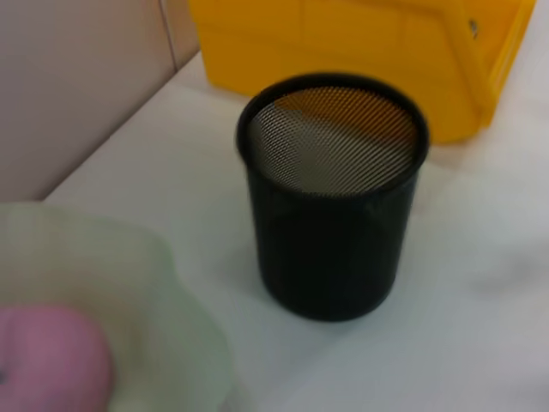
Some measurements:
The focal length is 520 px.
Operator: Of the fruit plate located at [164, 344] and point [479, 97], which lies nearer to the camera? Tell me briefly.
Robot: The fruit plate located at [164, 344] is closer to the camera.
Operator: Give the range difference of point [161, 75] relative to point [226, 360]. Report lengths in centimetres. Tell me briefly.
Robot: It's 20.1 cm deeper.
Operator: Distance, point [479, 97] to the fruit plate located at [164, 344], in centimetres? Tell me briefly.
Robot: Approximately 22.2 cm.
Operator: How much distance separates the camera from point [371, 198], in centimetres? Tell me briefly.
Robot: Depth: 20.5 cm.
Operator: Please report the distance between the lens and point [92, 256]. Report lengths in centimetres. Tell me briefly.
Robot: Point [92, 256] sits about 27.0 cm away.
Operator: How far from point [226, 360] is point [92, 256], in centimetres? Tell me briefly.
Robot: roughly 9.4 cm
